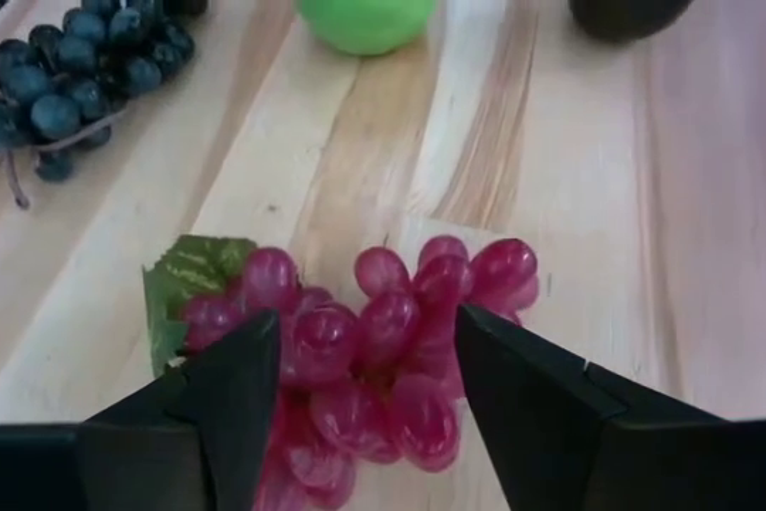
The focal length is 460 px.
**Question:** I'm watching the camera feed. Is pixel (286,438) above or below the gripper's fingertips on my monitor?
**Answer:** below

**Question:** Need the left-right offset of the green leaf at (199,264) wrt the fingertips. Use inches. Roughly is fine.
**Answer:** left: 2 inches

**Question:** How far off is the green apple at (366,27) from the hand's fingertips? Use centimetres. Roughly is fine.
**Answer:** 16 centimetres

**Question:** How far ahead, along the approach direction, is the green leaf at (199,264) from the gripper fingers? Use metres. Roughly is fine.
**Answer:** 0.04 metres

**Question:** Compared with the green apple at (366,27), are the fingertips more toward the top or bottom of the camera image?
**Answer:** bottom

